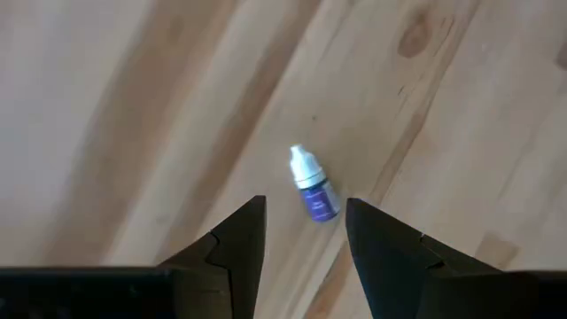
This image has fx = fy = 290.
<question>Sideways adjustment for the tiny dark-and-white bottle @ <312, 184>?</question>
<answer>0.6 centimeters to the right</answer>
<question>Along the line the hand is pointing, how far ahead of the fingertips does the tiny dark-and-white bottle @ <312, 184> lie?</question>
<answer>6.5 centimeters</answer>
